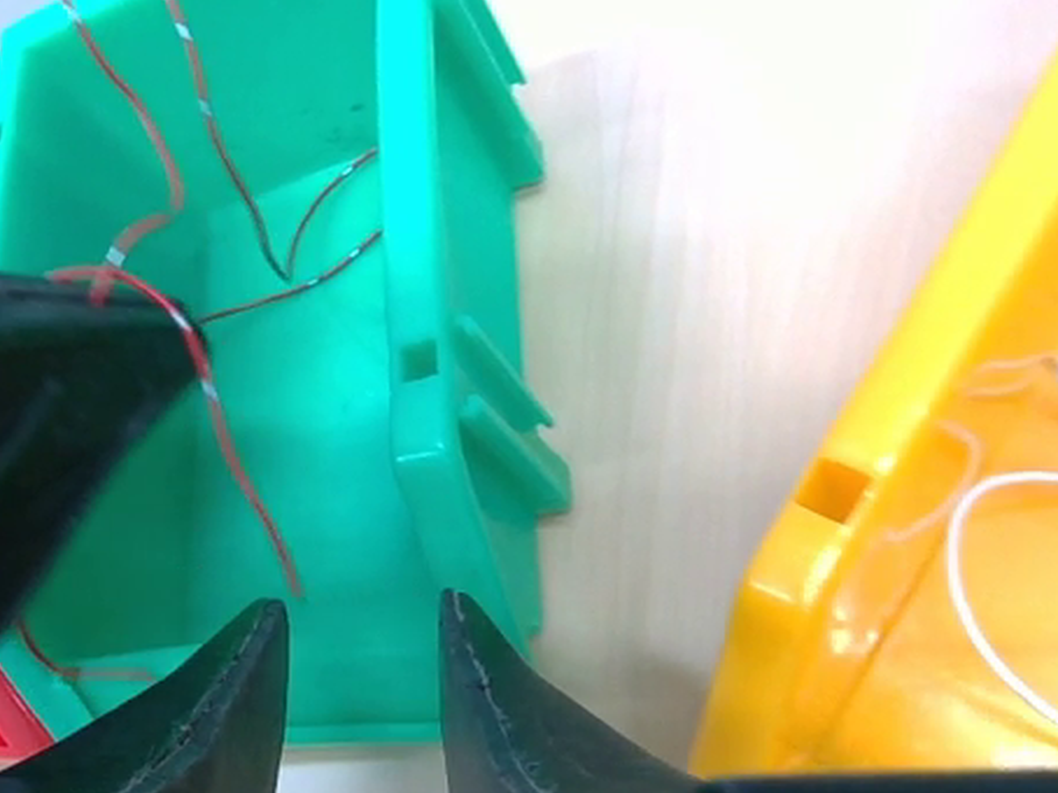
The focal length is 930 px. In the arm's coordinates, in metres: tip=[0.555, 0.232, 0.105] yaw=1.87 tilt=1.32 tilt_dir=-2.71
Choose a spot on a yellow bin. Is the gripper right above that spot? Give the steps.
Yellow bin: pixel (851, 670)
Going straight down, the gripper lands at: (503, 693)
Offset right in the image ≈ 0.069 m
Offset up in the image ≈ -0.004 m
Image right, in the arm's axes = (cos(yaw), sin(yaw)) = (cos(1.87), sin(1.87)) = (-0.295, 0.956)
Image up, in the arm's axes = (-sin(yaw), cos(yaw)) = (-0.956, -0.295)
Move = offset right * image right + offset up * image up = 0.069 * (-0.295, 0.956) + (-0.004) * (-0.956, -0.295) = (-0.017, 0.067) m
Target = tip + move = (0.555, 0.232) + (-0.017, 0.067) = (0.538, 0.299) m
Distance to move = sqrt((-0.017)^2 + 0.067^2) = 0.069 m
Lined up (within 0.02 m)? 0.069 >= 0.02, so no
